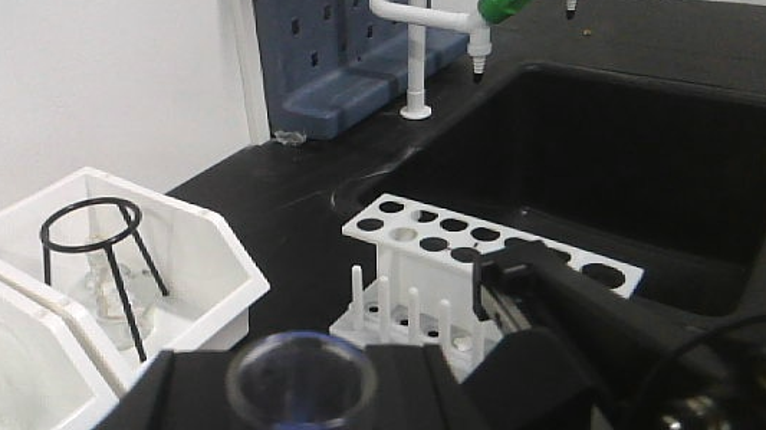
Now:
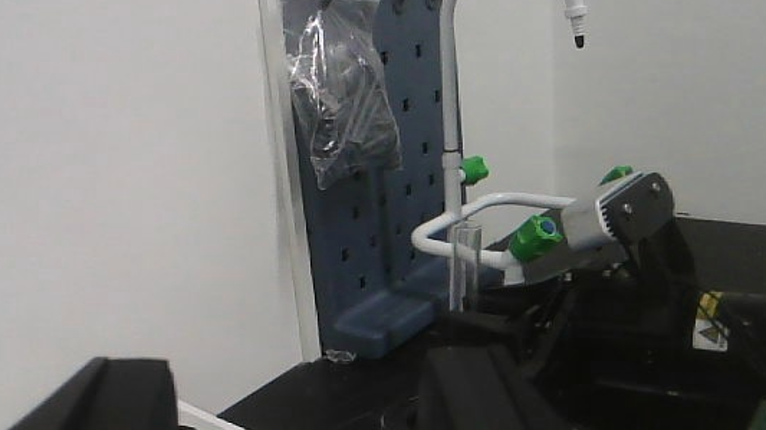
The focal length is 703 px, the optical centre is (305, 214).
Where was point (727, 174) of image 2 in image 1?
out of view
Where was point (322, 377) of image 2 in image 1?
[271, 159]
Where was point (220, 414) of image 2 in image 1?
[162, 196]
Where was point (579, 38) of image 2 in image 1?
out of view
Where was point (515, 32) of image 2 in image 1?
out of view
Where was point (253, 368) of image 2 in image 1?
[196, 150]
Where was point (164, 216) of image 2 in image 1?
out of view
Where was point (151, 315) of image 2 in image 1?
[76, 85]
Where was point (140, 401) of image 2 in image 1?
on the gripper
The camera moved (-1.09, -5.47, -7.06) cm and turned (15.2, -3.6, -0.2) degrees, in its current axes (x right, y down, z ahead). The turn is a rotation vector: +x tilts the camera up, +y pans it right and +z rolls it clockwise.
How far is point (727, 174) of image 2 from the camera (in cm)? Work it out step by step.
In image 1: out of view, so can't triangulate
Depth ≈ 139.9 cm
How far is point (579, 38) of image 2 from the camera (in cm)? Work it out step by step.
In image 1: out of view, so can't triangulate
Depth ≈ 89.4 cm
